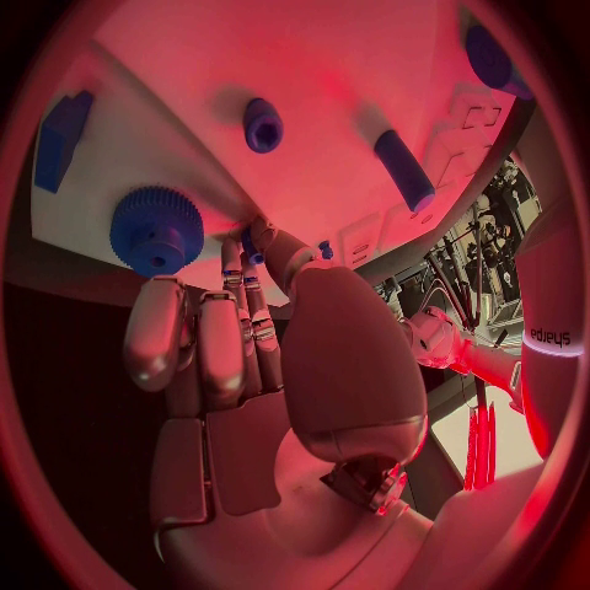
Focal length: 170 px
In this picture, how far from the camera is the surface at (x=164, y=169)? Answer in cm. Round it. 6 centimeters
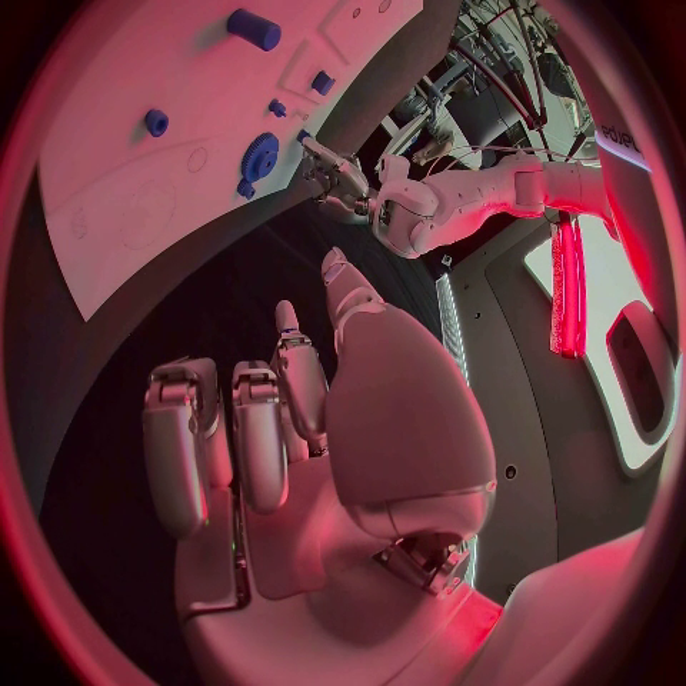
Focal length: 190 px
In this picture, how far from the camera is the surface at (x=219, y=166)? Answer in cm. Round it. 16 centimeters
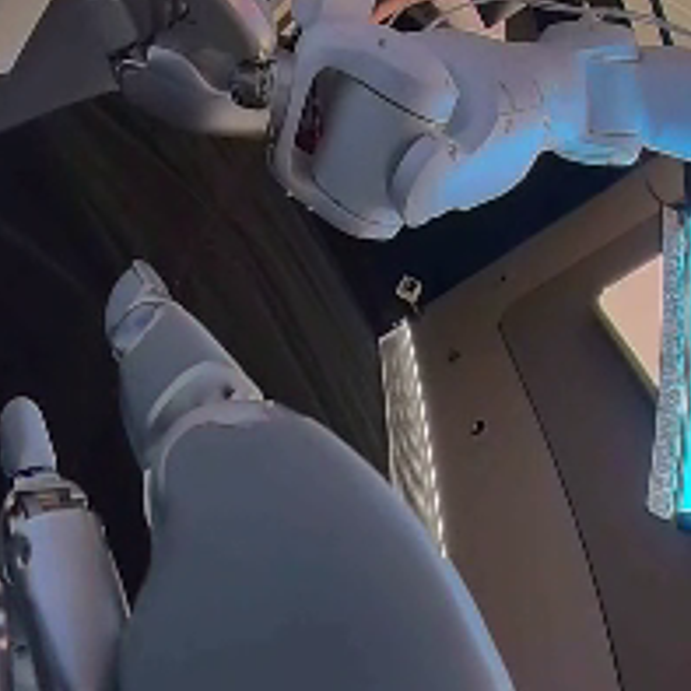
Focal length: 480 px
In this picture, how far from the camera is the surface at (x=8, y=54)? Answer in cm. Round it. 32 centimeters
